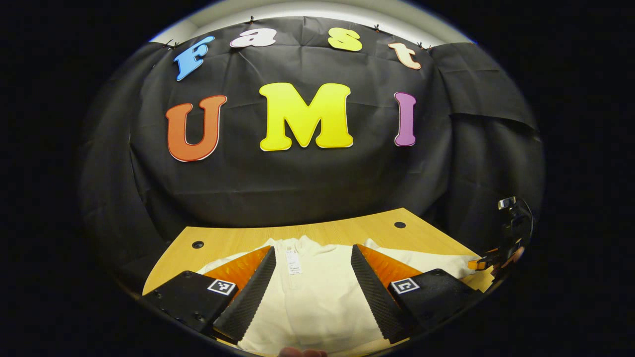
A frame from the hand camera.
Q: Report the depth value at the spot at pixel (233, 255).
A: 41.8 cm.
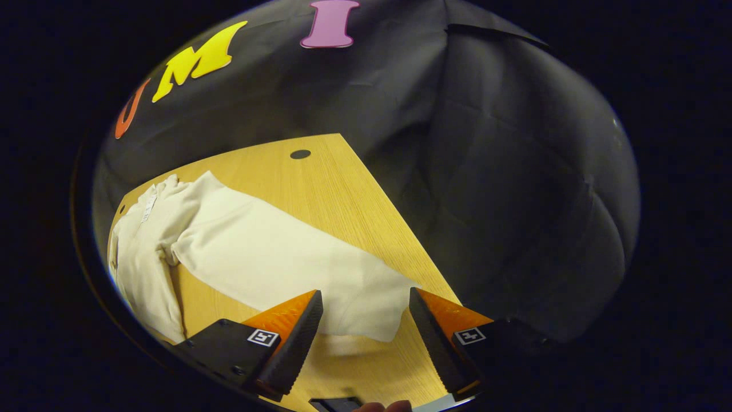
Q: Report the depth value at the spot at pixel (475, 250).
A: 53.4 cm.
